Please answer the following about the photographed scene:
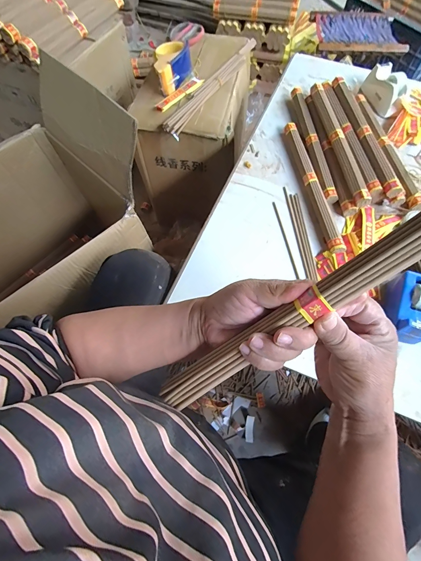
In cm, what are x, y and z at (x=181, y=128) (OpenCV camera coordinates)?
(-6.9, -36.1, 66.7)

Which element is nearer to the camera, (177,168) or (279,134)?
(279,134)

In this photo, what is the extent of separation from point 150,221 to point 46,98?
500 millimetres

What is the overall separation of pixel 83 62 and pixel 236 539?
1004mm

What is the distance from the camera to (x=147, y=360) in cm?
28.9

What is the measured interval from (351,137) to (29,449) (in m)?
0.666

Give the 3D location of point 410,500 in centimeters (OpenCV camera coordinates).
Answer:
(24.4, 27.0, 33.2)

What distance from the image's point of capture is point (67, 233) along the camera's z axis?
84.5 centimetres

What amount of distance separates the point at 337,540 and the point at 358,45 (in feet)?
4.471

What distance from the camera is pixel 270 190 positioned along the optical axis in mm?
550

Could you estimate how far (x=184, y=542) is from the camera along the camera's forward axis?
0.173m

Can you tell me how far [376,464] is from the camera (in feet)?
0.728

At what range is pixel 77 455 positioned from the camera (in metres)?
0.174

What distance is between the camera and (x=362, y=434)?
0.746 ft

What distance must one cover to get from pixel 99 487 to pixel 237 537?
9.9 centimetres

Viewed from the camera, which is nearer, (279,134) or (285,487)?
(285,487)

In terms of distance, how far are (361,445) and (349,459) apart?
1.6 cm

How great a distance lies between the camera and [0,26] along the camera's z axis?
0.623 metres

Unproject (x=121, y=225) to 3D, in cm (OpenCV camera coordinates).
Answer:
(-17.3, -10.6, 54.6)

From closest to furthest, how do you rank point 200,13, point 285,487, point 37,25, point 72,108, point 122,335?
point 122,335, point 285,487, point 72,108, point 37,25, point 200,13

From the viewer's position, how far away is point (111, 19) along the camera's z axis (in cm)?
78.4

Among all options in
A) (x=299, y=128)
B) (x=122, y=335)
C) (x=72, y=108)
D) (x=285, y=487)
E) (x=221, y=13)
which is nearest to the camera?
(x=122, y=335)

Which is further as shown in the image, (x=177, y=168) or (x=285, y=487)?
(x=177, y=168)
